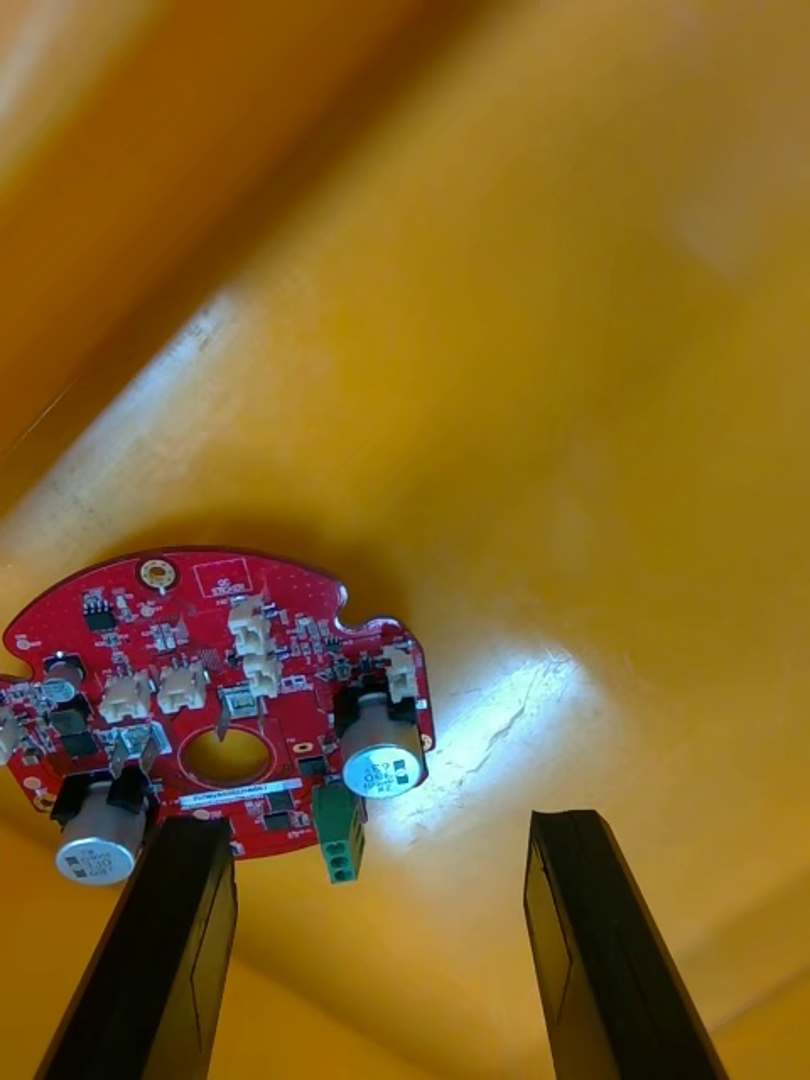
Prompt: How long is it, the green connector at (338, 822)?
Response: 0.022 metres

